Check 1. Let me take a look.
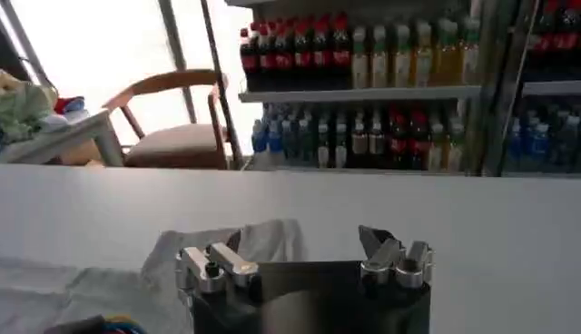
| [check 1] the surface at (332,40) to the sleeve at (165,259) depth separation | 73 cm |
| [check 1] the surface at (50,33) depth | 200 cm |
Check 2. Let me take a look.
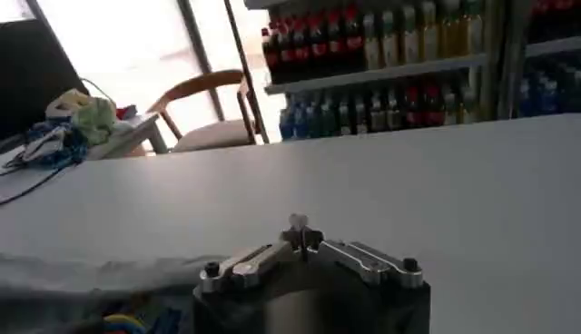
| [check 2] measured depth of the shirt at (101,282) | 39 cm |
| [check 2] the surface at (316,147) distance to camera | 60 cm |
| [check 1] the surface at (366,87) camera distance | 111 cm |
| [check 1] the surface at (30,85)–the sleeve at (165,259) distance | 89 cm |
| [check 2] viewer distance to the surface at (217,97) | 214 cm |
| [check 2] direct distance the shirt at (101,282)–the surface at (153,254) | 7 cm |
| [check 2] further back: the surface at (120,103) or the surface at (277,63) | The surface at (120,103) |
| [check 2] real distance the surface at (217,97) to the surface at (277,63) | 95 cm |
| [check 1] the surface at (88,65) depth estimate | 205 cm |
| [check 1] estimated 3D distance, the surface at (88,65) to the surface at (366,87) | 198 cm |
